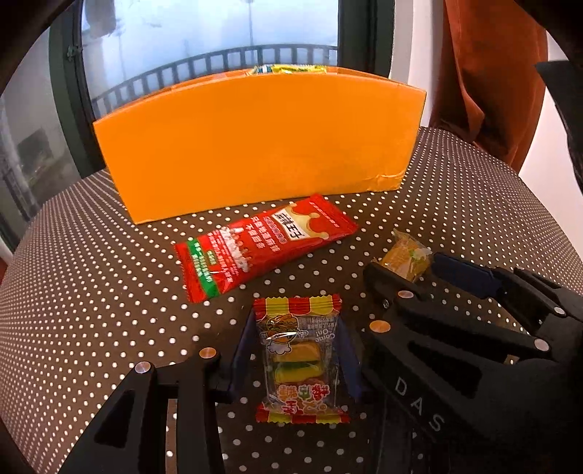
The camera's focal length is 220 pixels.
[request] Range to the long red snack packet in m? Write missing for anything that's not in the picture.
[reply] 0.158 m
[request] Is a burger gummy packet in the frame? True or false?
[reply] True
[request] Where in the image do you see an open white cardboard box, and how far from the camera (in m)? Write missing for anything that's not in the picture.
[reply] missing
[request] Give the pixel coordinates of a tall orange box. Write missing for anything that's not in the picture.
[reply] 255,146
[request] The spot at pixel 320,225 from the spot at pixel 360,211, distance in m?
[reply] 0.052 m
